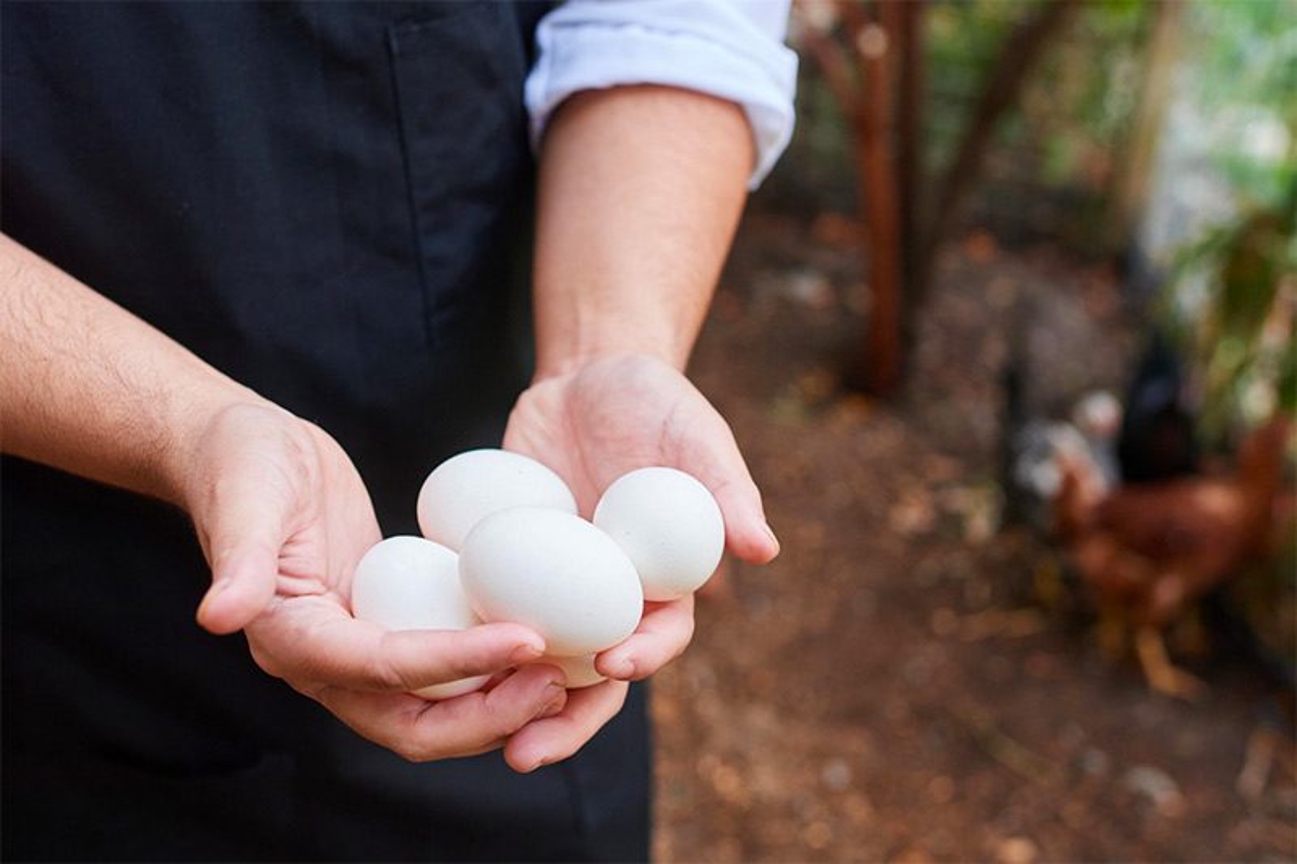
further back: the surface at column 360, row 89 or the white egg at column 552, row 579	The surface at column 360, row 89.
true distance the surface at column 422, row 44 to the white egg at column 552, row 579	7.8 inches.
the surface at column 422, row 44 depth from viewpoint	24.6 inches.
distance between the surface at column 240, row 287 and the surface at column 360, row 89	3.0 inches.
the surface at column 41, row 735 camera depth	26.8 inches.
range to the surface at column 240, row 287	24.4 inches.
